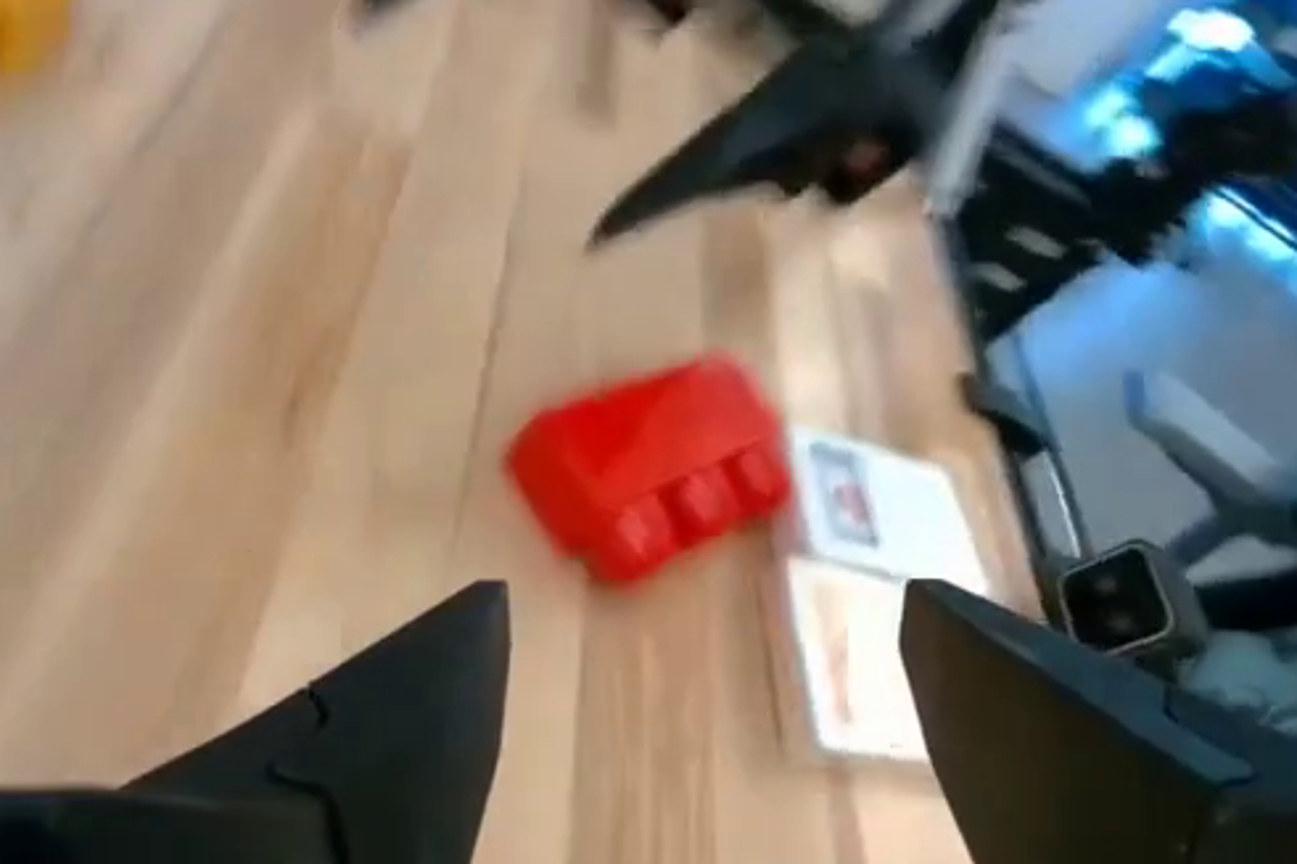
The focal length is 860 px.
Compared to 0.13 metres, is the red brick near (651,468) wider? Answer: no
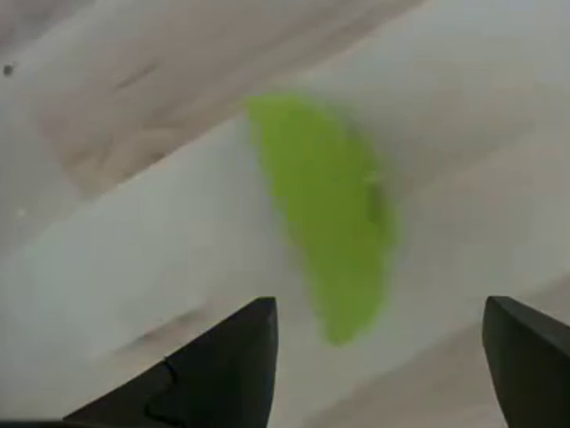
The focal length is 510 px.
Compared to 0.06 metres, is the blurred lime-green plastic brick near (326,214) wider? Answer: no
